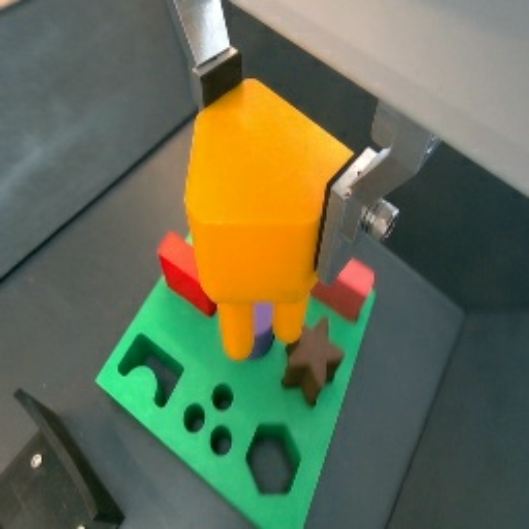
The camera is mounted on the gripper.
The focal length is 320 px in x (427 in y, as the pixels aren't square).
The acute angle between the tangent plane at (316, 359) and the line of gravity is 89°.
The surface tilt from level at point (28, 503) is 0°.
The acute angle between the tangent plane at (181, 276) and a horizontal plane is 88°.
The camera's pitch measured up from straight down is 33°.
